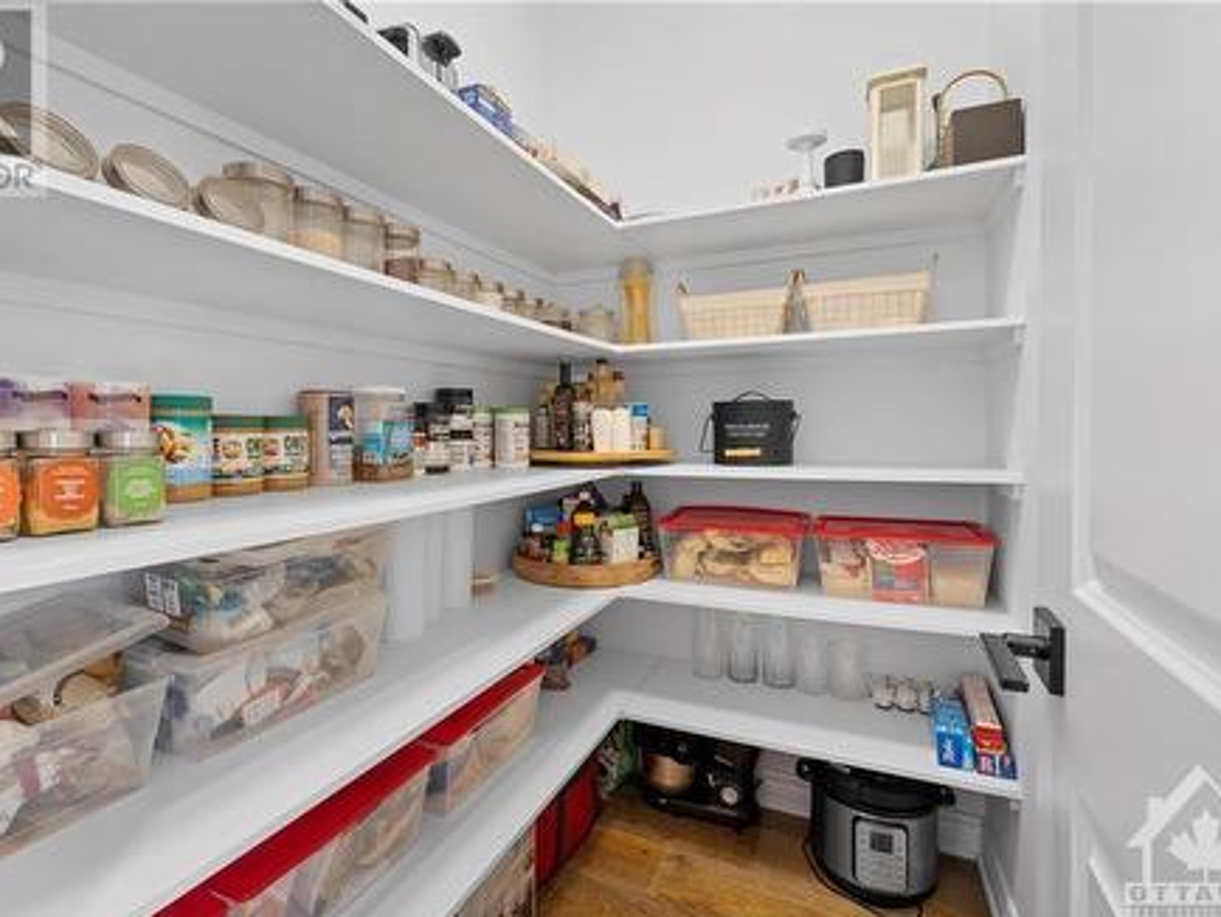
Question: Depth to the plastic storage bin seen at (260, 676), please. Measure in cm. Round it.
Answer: 84 centimeters.

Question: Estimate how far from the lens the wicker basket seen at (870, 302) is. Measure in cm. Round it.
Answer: 131 centimeters.

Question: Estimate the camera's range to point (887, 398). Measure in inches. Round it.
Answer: 59 inches.

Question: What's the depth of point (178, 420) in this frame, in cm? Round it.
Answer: 80 centimeters.

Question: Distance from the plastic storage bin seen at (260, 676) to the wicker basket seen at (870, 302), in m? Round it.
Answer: 1.22 meters.

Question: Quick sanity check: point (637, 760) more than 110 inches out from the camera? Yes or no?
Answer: No.

